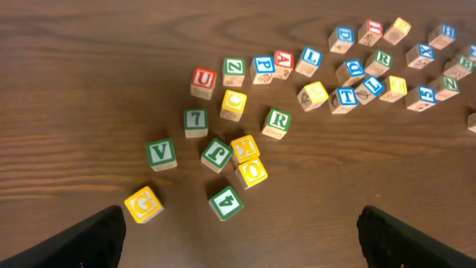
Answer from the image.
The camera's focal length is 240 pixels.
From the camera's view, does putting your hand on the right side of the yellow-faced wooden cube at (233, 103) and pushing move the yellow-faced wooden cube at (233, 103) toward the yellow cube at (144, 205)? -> yes
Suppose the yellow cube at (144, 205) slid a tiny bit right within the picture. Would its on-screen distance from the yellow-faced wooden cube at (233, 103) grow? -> no
